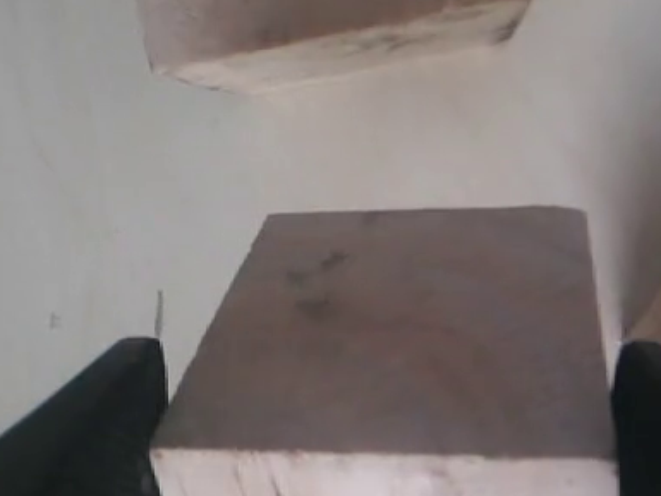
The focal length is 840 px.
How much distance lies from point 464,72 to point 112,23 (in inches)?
4.16

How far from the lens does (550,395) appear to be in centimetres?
10.2

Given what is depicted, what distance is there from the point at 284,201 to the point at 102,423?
0.157 meters

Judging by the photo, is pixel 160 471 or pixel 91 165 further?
pixel 91 165

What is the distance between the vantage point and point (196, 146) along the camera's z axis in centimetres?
25.3

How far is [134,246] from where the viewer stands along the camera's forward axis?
0.260 meters

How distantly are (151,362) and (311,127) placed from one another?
0.143m

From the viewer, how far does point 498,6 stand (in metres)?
0.159

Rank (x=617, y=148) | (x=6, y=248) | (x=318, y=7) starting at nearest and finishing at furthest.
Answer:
1. (x=318, y=7)
2. (x=617, y=148)
3. (x=6, y=248)

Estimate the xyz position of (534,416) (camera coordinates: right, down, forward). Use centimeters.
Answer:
(2.4, 2.0, 10.0)

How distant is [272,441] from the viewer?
10.4 cm

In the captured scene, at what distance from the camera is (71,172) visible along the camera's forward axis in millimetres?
261

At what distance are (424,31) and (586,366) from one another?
9.4cm

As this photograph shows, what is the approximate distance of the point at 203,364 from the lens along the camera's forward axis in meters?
0.117

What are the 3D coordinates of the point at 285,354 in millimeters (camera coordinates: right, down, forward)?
(-6, 14, 115)

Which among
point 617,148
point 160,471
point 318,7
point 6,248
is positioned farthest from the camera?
point 6,248

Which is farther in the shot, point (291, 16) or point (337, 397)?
point (291, 16)

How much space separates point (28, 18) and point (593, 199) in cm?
17.5

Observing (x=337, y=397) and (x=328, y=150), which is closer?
(x=337, y=397)

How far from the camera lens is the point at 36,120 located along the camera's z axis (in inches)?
10.25

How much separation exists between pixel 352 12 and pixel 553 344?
8.2cm

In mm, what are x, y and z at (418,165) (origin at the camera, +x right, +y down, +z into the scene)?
(25, -24, 243)

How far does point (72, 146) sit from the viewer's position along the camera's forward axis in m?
0.260
